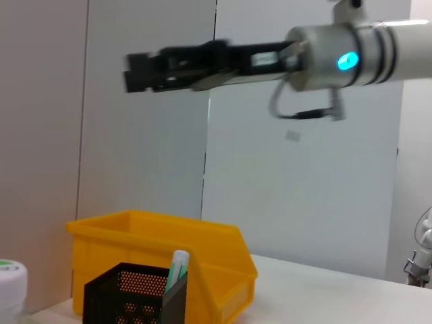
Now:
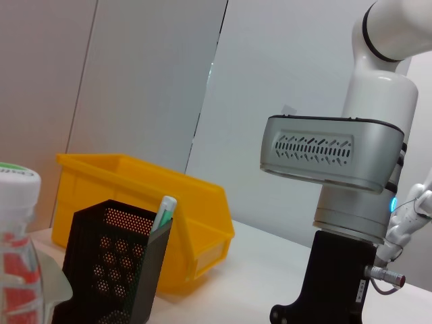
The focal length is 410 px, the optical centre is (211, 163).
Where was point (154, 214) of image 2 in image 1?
[168, 270]
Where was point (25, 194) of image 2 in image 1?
[11, 290]
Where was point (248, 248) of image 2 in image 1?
[276, 284]
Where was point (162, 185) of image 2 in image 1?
[176, 234]
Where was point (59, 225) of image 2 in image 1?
[78, 294]
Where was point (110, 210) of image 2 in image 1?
[123, 273]
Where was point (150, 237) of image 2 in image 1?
[164, 297]
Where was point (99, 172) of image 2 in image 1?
[109, 234]
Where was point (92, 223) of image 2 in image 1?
[104, 292]
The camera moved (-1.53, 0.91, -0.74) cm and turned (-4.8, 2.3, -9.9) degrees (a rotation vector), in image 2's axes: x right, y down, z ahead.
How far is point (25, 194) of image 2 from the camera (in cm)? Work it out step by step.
Match in image 1: (11, 290)
Lens distortion: small
Without the rotation = (11, 290) rotated by (4.8, -2.3, 9.9) degrees = (-22, 218)
Shift in x = -22 − 25 = -47 px
Pixels from centre = -22 − 211 = -233 px
Depth = (focal length × move right − pixels from centre × move ahead) / shift = (410 × (-1.53) − (-233) × (-0.74)) / (-47) = (-627.3 − 172.42) / (-47) = -799.72 / (-47) = 17.0 cm
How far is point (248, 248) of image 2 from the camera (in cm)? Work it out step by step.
Match in image 1: (276, 284)
Lens distortion: small
Without the rotation = (276, 284) rotated by (4.8, -2.3, 9.9) degrees = (240, 255)
Shift in x = 240 − 248 = -8 px, too small to triangulate
Depth by eye ≈ 74.7 cm
